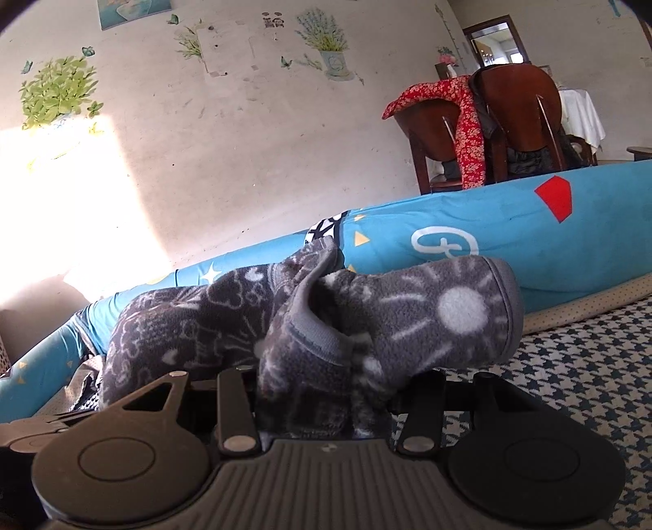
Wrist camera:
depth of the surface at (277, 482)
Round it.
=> Roughly 0.05 m
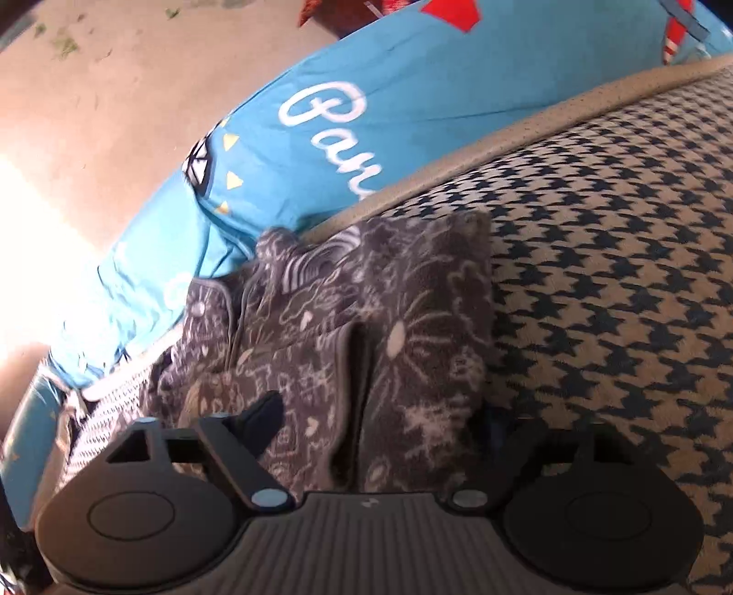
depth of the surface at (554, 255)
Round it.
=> Roughly 0.16 m
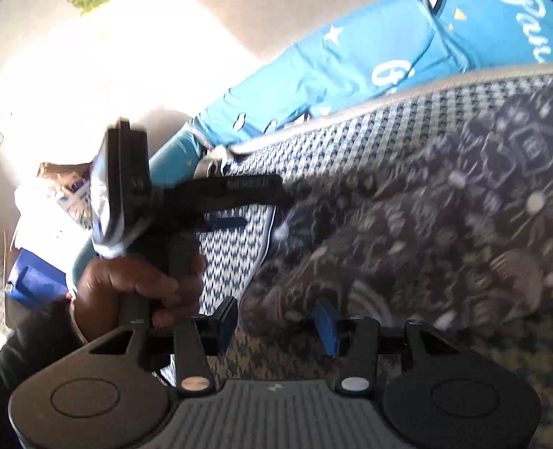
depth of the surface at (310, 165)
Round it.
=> Roughly 0.42 m
